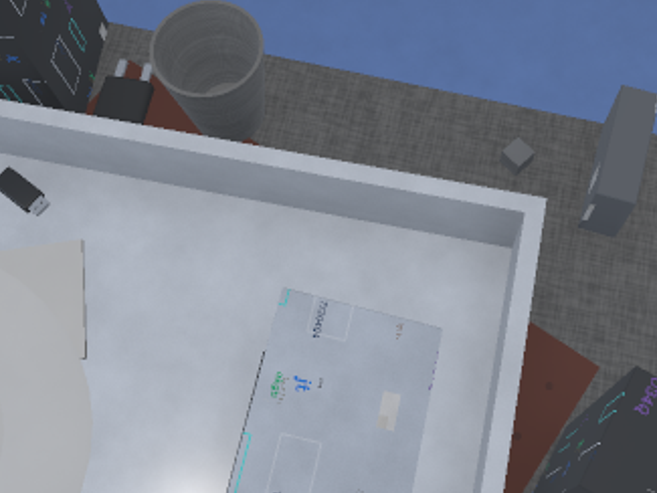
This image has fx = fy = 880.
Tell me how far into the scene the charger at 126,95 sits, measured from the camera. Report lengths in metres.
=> 0.714m
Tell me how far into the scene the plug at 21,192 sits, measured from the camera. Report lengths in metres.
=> 0.695m
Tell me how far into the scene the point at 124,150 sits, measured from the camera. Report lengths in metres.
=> 0.653m
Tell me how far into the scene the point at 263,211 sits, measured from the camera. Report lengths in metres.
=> 0.684m
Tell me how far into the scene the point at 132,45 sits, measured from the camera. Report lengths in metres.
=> 0.749m
